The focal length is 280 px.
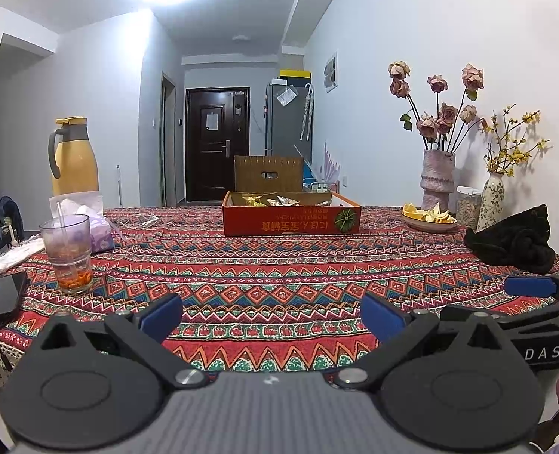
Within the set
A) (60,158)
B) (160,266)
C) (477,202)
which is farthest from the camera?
(477,202)

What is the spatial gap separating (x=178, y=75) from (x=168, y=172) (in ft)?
5.611

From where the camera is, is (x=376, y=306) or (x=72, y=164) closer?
(x=376, y=306)

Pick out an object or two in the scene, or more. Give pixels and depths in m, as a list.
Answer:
- shallow red box [291,221]: 0.635 m
- table [274,269]: 0.455 m

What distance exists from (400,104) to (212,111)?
13.317ft

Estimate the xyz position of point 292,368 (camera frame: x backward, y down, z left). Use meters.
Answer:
(-0.235, 0.130, -0.013)

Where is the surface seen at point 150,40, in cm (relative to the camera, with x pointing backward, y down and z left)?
(-247.5, -217.9, 149.5)

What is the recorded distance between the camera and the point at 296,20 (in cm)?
262.4

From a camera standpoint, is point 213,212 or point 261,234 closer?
point 261,234

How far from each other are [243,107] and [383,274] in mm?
4847

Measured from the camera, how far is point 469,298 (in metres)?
0.343

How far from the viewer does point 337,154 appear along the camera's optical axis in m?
2.399

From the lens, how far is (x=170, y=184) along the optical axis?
161.95 inches

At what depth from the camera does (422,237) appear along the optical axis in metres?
0.644

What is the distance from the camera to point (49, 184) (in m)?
2.531

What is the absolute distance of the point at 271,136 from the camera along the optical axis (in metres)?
3.234

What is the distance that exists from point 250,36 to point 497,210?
161.46 inches

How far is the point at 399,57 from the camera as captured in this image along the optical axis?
120.1 centimetres
